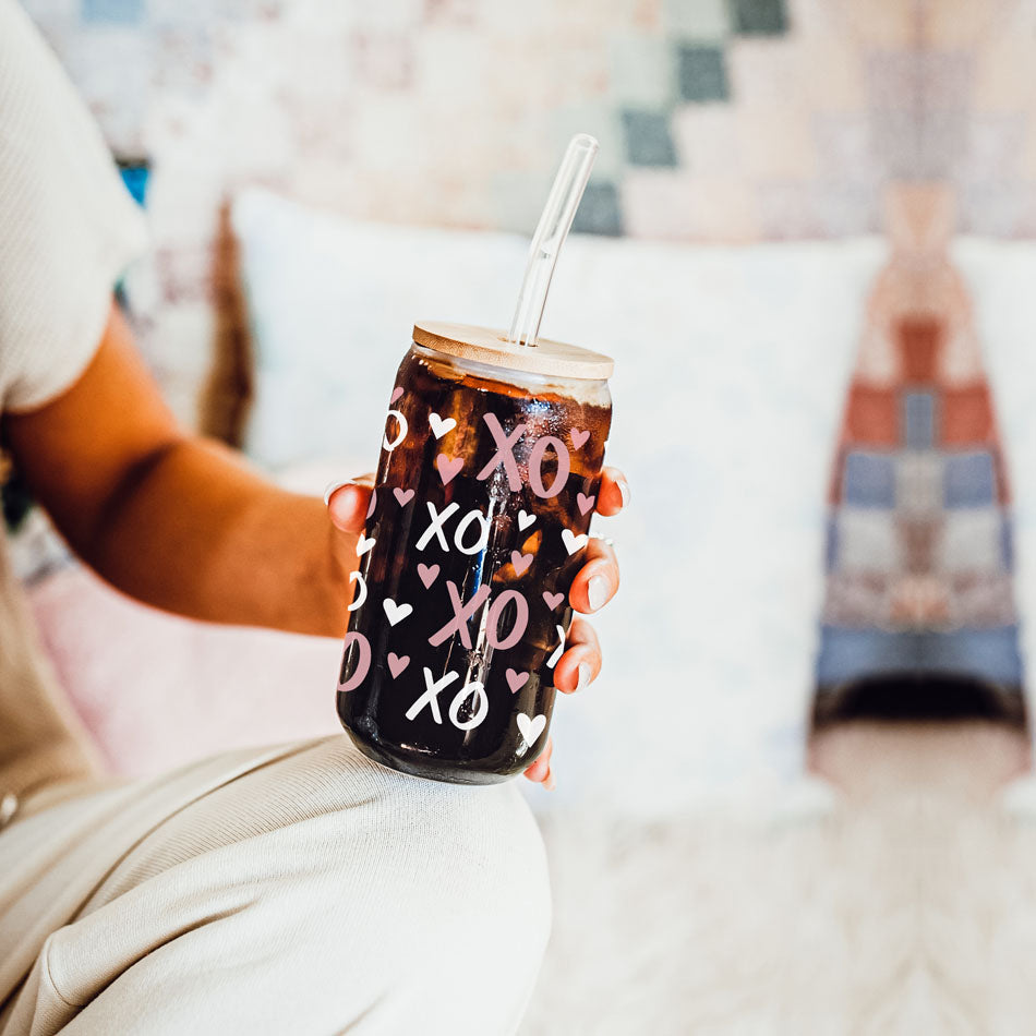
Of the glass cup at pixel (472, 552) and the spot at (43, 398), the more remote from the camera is the spot at (43, 398).
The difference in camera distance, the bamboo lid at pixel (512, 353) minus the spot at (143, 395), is -27.0 cm.
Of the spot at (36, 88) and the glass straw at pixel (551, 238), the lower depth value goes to the glass straw at pixel (551, 238).
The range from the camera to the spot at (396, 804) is 56.8 cm.
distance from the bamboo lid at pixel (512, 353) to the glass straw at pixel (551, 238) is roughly 4.9 cm
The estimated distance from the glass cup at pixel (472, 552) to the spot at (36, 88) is 31.5 cm.
